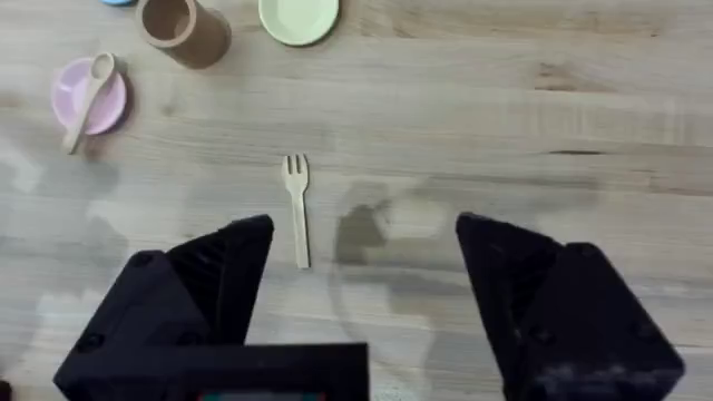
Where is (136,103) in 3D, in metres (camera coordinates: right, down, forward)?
(-0.233, -0.095, 0.421)

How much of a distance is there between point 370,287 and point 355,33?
0.251 m

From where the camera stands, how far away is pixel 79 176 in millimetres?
425

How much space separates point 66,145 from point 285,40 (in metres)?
0.243

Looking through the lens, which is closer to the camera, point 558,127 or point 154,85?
point 558,127

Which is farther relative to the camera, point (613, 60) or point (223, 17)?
point (223, 17)

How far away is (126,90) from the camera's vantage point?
0.414 meters

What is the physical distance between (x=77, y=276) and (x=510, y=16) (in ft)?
1.670

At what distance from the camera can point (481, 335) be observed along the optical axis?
0.387 m

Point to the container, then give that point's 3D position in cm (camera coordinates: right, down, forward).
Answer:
(184, 28), at (-17.1, -16.1, 39.2)

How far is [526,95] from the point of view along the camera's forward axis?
1.275 feet

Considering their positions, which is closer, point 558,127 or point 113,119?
point 558,127

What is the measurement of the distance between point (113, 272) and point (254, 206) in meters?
0.164

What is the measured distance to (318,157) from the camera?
0.404 m

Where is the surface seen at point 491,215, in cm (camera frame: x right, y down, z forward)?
(12.4, 2.0, 38.8)

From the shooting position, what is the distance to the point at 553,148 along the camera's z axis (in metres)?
0.385

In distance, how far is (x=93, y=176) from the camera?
42.3 cm

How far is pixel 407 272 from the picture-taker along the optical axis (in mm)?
394
